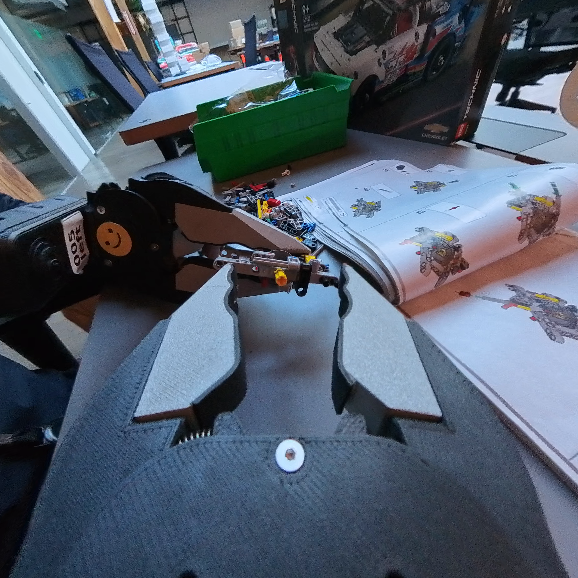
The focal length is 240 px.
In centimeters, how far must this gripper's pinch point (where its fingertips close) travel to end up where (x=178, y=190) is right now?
9.3

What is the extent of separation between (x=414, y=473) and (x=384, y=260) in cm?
17.2

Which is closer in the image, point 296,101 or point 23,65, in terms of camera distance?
point 296,101

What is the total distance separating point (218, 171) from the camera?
0.46 metres

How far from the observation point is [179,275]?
0.19 meters

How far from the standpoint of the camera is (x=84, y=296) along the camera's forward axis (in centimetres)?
33.5

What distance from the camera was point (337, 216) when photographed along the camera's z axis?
12.35 inches

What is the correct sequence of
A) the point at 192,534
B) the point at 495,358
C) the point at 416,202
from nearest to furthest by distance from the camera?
the point at 192,534 < the point at 495,358 < the point at 416,202

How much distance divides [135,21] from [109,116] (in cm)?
176.4

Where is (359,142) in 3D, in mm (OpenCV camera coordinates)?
(142, -293, 486)

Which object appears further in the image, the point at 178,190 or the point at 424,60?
the point at 424,60

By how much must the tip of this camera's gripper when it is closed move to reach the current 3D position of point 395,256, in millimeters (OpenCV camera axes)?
(88, -12, 46)

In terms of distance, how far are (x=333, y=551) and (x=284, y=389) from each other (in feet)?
0.49

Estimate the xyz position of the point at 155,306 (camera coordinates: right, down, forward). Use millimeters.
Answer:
(-149, 20, 270)

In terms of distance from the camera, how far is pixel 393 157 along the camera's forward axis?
0.41m

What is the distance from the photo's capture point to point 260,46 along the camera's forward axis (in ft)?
13.70

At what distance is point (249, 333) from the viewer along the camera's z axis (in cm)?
22.2

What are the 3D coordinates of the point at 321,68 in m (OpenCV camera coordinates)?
(0.071, -0.483, 0.531)

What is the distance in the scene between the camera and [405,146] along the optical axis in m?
0.43

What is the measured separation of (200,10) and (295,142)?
712.8 centimetres

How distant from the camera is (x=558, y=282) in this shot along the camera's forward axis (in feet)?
0.63

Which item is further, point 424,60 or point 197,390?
point 424,60

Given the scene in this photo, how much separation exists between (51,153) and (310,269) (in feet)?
16.76

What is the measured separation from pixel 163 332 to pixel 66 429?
194 millimetres

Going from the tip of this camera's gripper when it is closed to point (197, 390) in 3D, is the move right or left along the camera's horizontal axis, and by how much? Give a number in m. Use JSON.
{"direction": "left", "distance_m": 0.025}

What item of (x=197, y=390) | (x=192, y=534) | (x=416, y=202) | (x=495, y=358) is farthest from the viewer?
(x=416, y=202)

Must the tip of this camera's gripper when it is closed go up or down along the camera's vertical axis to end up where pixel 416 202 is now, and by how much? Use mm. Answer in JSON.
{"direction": "up", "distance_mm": 86}
